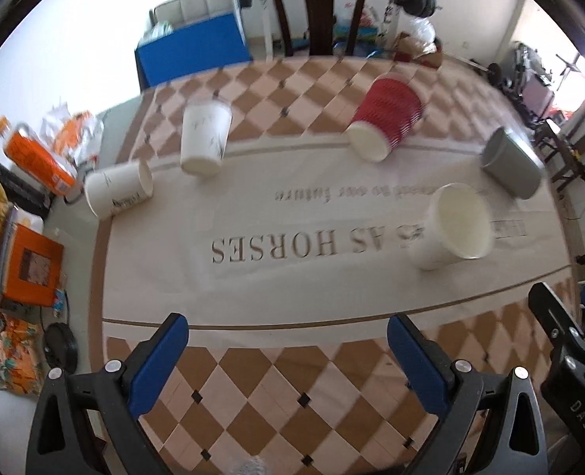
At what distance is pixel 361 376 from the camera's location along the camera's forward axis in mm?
223

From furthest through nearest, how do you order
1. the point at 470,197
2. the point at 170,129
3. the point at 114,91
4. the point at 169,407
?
the point at 114,91
the point at 170,129
the point at 169,407
the point at 470,197

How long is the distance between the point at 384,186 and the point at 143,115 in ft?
1.54

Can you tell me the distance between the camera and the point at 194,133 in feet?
0.88

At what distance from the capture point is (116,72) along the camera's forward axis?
542 millimetres

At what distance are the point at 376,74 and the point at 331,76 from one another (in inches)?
3.86

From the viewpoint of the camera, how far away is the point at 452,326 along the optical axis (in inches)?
9.17

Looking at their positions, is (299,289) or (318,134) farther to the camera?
(318,134)

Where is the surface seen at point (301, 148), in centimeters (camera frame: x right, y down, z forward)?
(1.3, -12.5, 32.2)

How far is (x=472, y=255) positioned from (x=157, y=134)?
48.5cm

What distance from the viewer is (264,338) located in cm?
24.3

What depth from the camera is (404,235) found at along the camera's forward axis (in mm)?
275

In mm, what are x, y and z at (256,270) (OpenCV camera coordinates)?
(-40, 38, 268)

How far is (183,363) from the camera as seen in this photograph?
0.766 ft

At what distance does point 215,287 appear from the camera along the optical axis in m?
0.26

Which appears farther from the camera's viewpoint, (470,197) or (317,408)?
(317,408)

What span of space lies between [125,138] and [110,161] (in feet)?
0.18

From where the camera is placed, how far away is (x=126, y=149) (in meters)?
0.35

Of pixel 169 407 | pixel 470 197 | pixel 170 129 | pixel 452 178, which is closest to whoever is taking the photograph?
pixel 470 197

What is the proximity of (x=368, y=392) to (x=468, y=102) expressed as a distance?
58.3 cm

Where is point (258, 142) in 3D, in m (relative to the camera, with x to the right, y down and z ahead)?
(-0.049, -0.139, 0.330)

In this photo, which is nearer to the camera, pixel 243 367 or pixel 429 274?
pixel 243 367

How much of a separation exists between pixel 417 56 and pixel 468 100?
1665 mm
